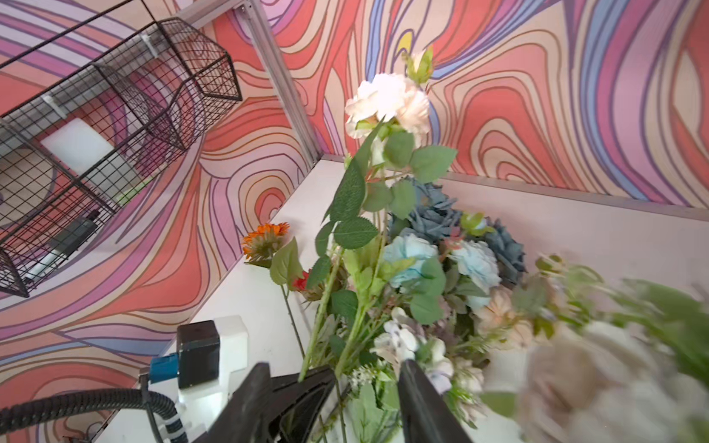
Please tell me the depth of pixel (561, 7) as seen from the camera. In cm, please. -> roughly 35.9 cm
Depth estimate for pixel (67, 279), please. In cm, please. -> roughly 42.5 cm
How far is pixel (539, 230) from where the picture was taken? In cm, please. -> roughly 45.9 cm
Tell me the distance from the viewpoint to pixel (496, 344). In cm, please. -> roughly 36.4 cm
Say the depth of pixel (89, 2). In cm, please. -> roughly 37.3 cm
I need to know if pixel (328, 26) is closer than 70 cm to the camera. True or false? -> true
